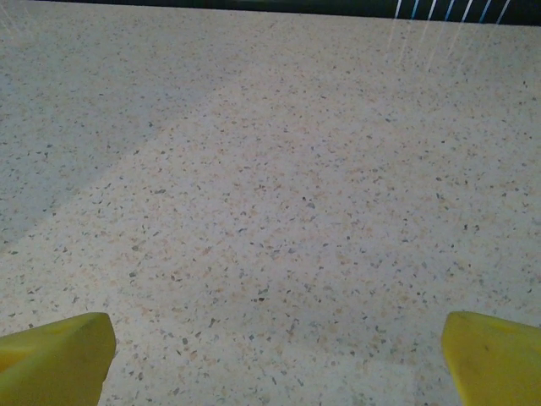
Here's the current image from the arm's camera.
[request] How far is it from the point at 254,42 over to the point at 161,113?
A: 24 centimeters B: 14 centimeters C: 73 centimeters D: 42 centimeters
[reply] B
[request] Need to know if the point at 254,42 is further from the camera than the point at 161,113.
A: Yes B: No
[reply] A
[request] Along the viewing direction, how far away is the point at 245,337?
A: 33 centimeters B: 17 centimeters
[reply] B
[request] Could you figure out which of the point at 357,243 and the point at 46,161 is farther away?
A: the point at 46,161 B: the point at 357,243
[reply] A
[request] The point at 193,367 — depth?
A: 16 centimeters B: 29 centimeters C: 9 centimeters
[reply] A
